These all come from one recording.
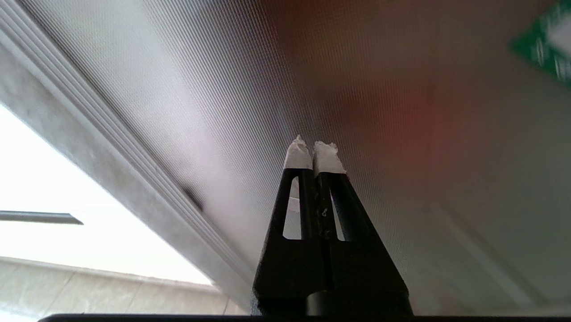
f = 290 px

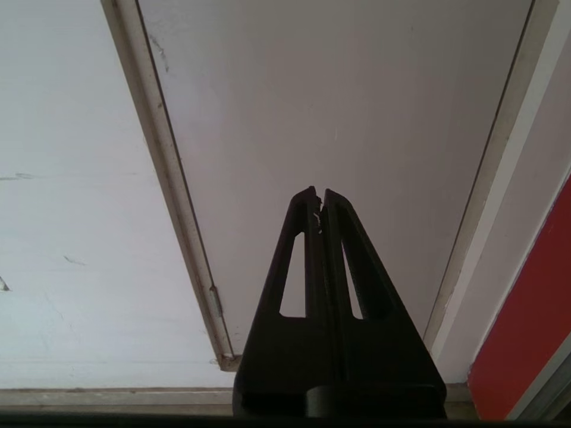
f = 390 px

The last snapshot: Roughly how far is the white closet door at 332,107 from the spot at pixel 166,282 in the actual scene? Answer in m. About 0.48 meters, straight-line.
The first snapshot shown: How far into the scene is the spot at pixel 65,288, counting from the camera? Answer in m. The spot at pixel 65,288 sits about 1.77 meters away.
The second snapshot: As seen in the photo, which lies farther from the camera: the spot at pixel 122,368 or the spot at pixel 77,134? The spot at pixel 122,368, by depth.
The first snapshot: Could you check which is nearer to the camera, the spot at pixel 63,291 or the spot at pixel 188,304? The nearer one is the spot at pixel 188,304.
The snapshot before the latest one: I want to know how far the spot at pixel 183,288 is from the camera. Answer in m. Close to 1.51 meters.
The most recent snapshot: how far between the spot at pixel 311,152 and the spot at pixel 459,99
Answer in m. Looks like 0.23 meters.
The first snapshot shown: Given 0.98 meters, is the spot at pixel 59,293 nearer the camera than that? Nope
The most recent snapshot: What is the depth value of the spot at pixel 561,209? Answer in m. The camera is 0.61 meters from the spot at pixel 561,209.
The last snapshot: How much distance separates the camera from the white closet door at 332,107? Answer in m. Somewhere near 0.57 meters.
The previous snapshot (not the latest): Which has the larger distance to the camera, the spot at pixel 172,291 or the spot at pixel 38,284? The spot at pixel 38,284 is further.
